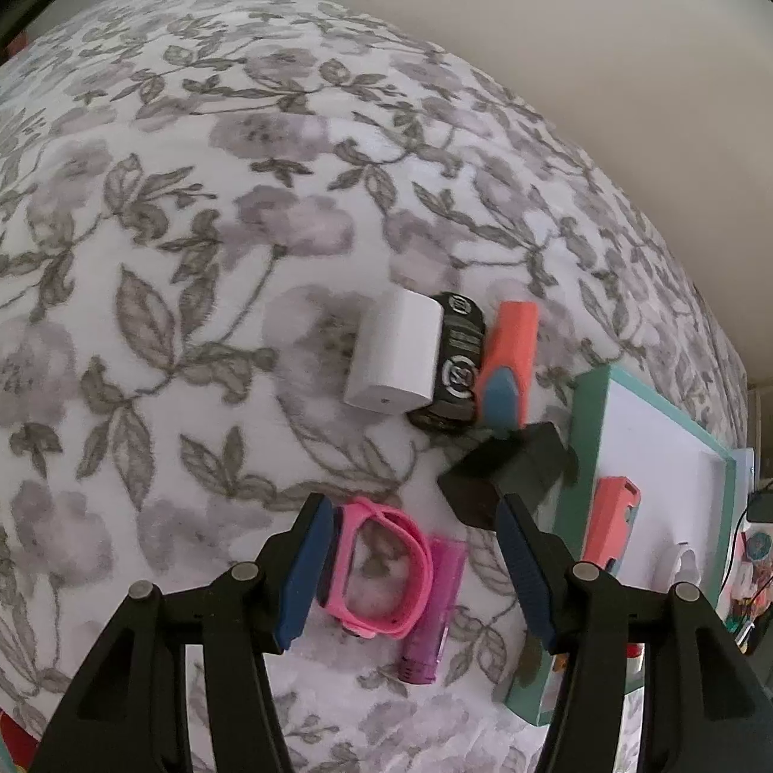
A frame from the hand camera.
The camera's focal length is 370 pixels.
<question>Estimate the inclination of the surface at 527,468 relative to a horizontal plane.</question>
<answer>about 7°</answer>
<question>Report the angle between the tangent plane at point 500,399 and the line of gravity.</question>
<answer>about 25°</answer>
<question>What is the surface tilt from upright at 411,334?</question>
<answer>about 88°</answer>
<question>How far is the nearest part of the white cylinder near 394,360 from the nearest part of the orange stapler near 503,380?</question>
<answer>about 23 millimeters</answer>
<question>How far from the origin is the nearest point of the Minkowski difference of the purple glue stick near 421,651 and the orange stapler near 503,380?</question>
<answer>about 54 millimeters</answer>
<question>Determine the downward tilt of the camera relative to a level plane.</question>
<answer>about 67°</answer>
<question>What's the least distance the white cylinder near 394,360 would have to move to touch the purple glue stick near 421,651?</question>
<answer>about 59 millimeters</answer>
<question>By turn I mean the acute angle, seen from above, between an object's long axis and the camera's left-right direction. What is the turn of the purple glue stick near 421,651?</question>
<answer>about 75°</answer>
